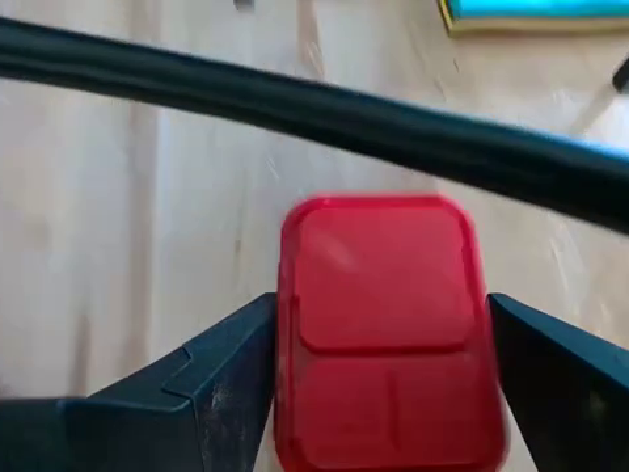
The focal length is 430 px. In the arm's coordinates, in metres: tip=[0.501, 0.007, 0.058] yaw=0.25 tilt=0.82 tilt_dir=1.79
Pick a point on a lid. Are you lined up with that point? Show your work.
Lid: pixel (300, 329)
Where the gripper would land, going straight down: (385, 310)
Error right in the picture ≈ -0.020 m
Error up in the picture ≈ -0.009 m
Picture right, in the arm's axes = (cos(yaw), sin(yaw)) = (cos(0.25), sin(0.25)) = (0.969, 0.247)
Picture up, in the arm's axes = (-sin(yaw), cos(yaw)) = (-0.247, 0.969)
Move = error right × picture right + error up × picture up = -0.020 × (0.969, 0.247) + (-0.009) × (-0.247, 0.969) = (-0.017, -0.014) m
New position = tip + move = (0.501, 0.007) + (-0.017, -0.014) = (0.484, -0.007) m
Distance to move = √((-0.017)² + (-0.014)²) = 0.022 m
Lined up (within 0.02 m)? 0.022 ≥ 0.02, so no
